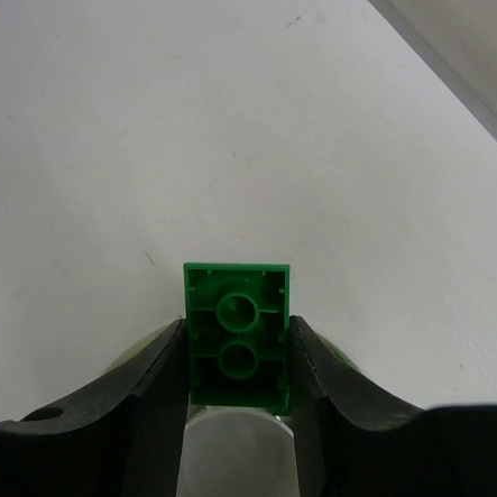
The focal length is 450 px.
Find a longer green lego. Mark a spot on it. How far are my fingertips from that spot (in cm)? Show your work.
Where the fingertips would meet: at (240, 328), depth ≈ 14.9 cm
Longer green lego: at (237, 302), depth ≈ 13.7 cm
Forward = object depth - fingertip depth = 13.7 - 14.9 = -1.2 cm
Right of the fingertips ≈ 0.0 cm
Down from the fingertips ≈ -1.0 cm
Straight-line distance = √(forward² + right² + down²) = √((-1.2)² + 0.0² + (-1.0)²) = 1.6 cm
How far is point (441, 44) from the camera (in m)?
0.367
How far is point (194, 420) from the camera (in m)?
0.176
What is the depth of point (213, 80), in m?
0.341
